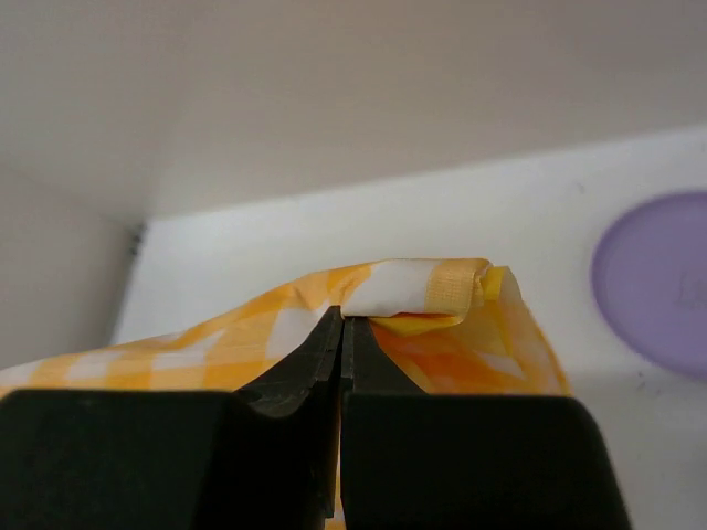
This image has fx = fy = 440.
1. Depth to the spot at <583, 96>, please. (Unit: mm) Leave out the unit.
480
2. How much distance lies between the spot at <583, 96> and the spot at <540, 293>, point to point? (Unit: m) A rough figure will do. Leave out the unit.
0.23
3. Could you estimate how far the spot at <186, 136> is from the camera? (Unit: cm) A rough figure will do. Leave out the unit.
59
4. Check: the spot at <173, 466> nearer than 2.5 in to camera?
Yes
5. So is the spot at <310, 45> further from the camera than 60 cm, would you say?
No
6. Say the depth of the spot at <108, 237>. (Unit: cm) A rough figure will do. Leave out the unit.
85
